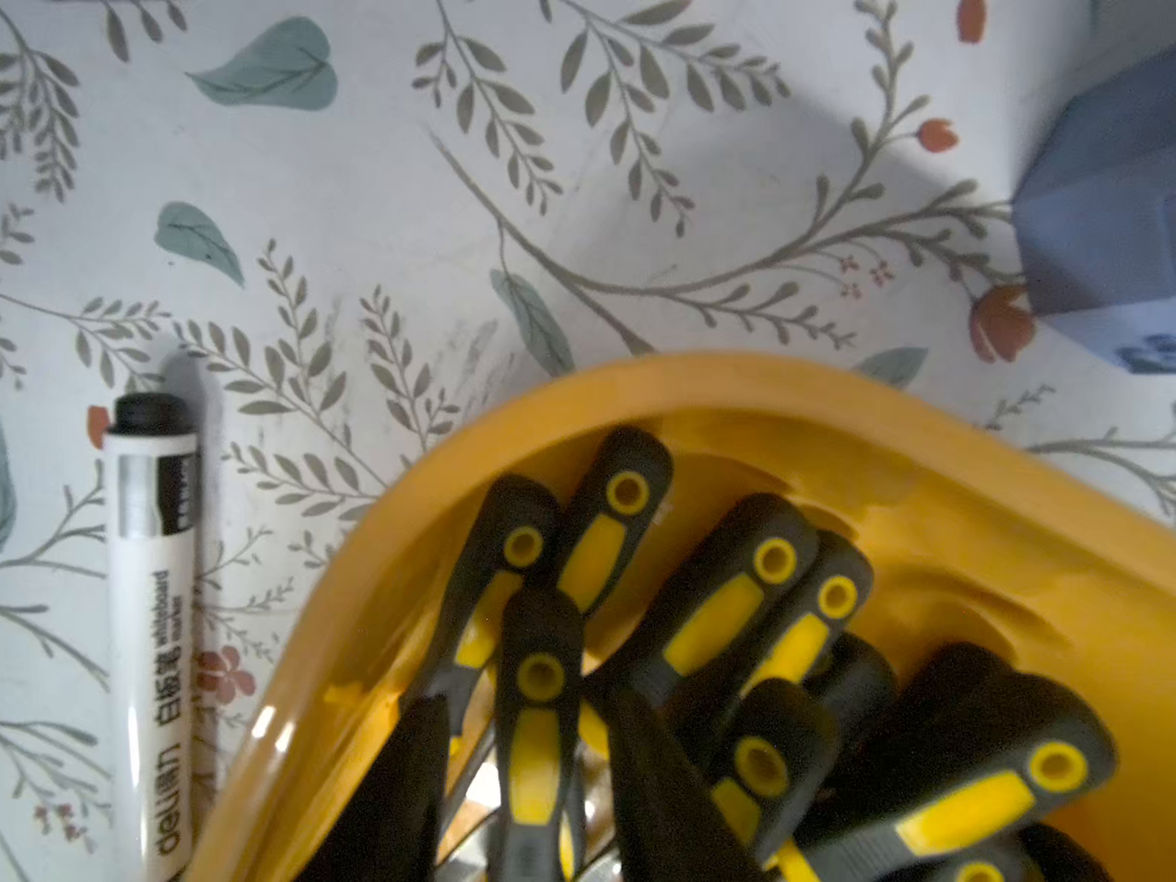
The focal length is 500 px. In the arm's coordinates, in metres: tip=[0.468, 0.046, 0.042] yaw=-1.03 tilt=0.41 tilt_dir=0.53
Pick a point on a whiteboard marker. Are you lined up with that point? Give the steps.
Whiteboard marker: at (152, 610)
Spot straight below the gripper: (521, 720)
Gap right in the picture ≈ -0.080 m
Gap up in the picture ≈ 0.015 m
Picture right, in the arm's axes = (cos(yaw), sin(yaw)) = (cos(-1.03), sin(-1.03)) = (0.515, -0.857)
Picture up, in the arm's axes = (-sin(yaw), cos(yaw)) = (0.857, 0.515)
Move = gap right × picture right + gap up × picture up = -0.080 × (0.515, -0.857) + 0.015 × (0.857, 0.515) = (-0.028, 0.076) m
Goal = tip + move = (0.468, 0.046) + (-0.028, 0.076) = (0.440, 0.122) m
Distance to move = √((-0.028)² + 0.076²) = 0.081 m
Lined up (within 0.02 m)? 0.081 ≥ 0.02, so no
